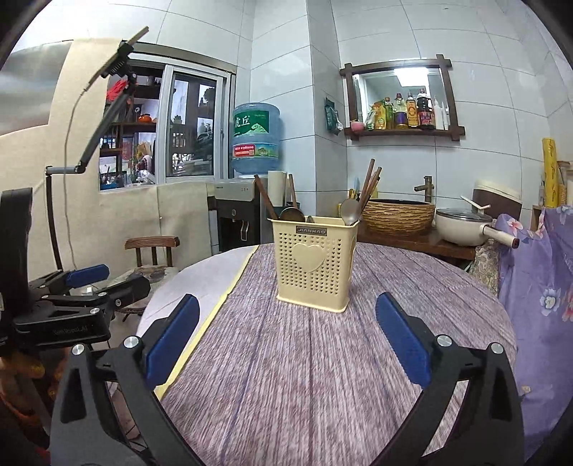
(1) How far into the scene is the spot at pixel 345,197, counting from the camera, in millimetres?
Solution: Estimated at 1391 millimetres.
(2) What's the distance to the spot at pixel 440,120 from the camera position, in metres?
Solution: Its depth is about 0.875 metres.
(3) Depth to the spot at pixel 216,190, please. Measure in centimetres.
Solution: Somewhere near 114.9 centimetres.
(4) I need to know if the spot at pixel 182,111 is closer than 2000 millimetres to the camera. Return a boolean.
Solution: True
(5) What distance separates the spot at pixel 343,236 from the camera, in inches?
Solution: The spot at pixel 343,236 sits about 12.8 inches away.
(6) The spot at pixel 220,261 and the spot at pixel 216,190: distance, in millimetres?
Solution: About 659 millimetres.
